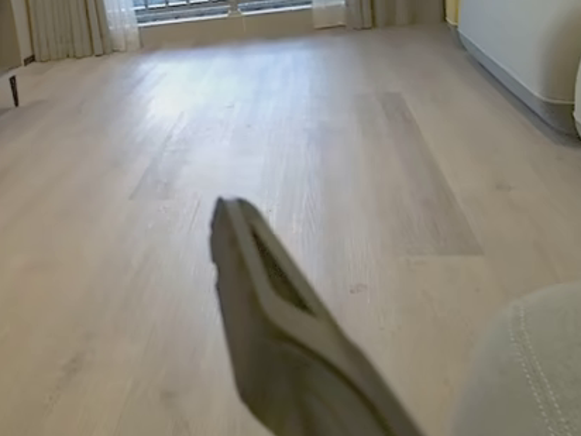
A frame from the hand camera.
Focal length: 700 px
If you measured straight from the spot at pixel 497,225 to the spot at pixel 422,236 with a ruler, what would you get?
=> 14.2 centimeters
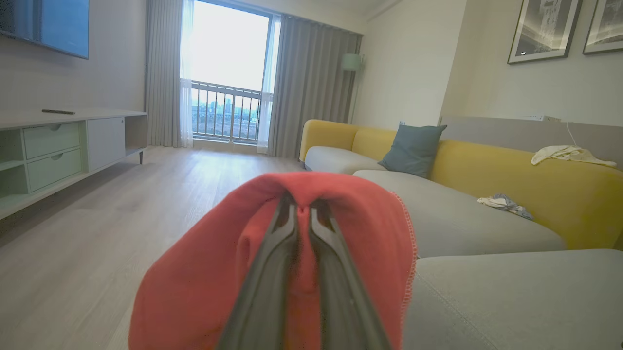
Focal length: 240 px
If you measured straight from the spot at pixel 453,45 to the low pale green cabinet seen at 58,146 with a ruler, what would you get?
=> 281.3 centimeters
